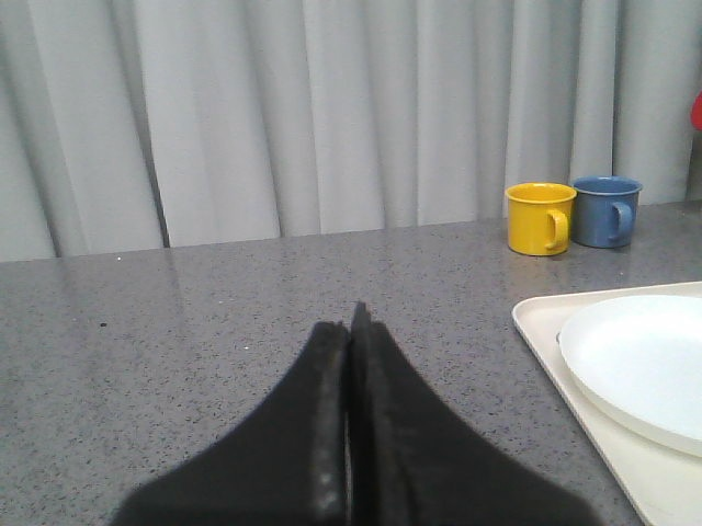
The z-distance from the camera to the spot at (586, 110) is 71.7 centimetres.
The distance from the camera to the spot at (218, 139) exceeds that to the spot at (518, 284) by 13.4 centimetres.
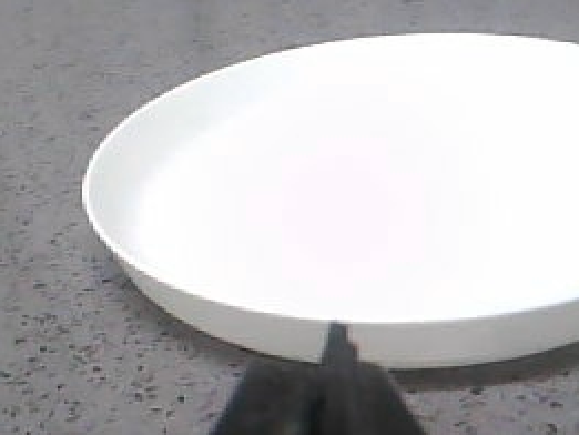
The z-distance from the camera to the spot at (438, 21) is 48.3 centimetres.
